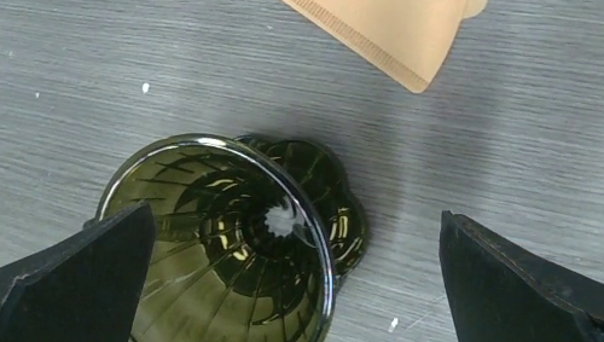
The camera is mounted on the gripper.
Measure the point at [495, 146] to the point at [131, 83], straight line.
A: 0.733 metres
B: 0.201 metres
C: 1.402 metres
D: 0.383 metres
B
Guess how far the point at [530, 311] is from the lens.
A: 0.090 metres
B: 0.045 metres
A
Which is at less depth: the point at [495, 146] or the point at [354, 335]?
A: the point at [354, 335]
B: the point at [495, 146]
B
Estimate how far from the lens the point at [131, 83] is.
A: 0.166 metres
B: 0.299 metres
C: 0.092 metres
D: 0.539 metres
B
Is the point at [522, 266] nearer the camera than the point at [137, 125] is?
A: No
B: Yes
B
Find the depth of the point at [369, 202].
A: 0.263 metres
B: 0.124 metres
A
